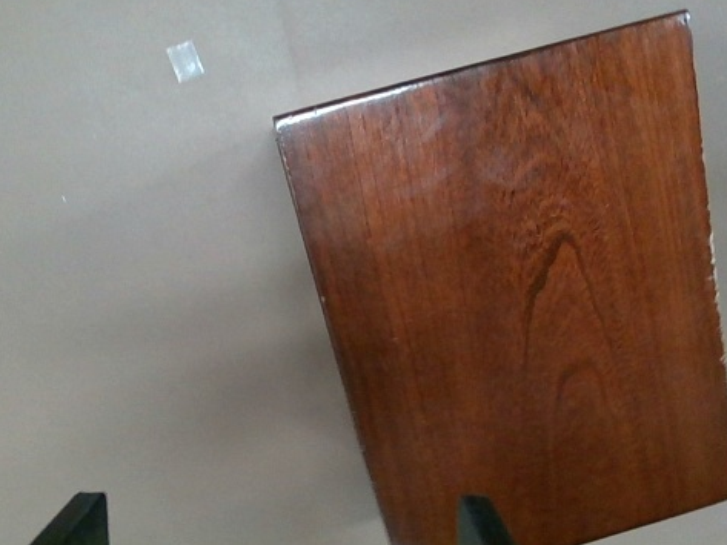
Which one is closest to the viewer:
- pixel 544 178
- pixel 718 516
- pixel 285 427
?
pixel 544 178

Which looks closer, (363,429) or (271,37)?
(363,429)

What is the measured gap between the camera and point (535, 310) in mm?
391

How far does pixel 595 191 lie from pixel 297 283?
0.954 feet

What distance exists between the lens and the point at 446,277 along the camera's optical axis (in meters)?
0.376

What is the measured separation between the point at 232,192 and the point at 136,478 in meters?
0.308

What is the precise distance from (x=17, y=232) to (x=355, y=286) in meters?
0.352

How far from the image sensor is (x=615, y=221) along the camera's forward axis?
1.271 ft

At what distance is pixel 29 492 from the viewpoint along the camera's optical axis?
0.573m

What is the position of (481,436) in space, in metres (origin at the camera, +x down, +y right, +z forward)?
(0.110, 0.078, 0.402)

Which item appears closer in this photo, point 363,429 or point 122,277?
point 363,429

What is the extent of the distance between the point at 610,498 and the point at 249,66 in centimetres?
45.3

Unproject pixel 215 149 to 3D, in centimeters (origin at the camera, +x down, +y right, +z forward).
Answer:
(-11.2, -13.5, 53.8)

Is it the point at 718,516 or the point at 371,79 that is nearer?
the point at 371,79

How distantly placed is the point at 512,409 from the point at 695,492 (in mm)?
160

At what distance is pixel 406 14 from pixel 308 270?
0.250m

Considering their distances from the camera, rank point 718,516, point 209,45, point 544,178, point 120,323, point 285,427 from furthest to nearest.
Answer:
point 718,516 → point 285,427 → point 120,323 → point 209,45 → point 544,178

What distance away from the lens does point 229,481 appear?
60.4 cm

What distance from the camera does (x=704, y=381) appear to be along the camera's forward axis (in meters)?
0.422

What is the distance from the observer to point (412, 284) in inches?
14.71

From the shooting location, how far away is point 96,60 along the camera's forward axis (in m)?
0.507

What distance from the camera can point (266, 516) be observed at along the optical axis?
2.030ft

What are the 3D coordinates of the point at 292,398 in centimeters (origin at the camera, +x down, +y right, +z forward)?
(12.8, -7.2, 59.7)
